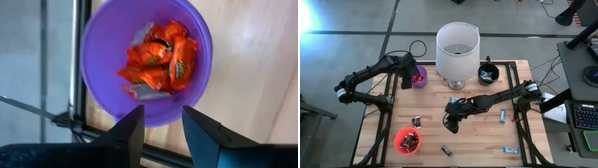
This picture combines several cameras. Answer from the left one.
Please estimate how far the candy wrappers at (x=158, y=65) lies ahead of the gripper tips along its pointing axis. 0.116 metres
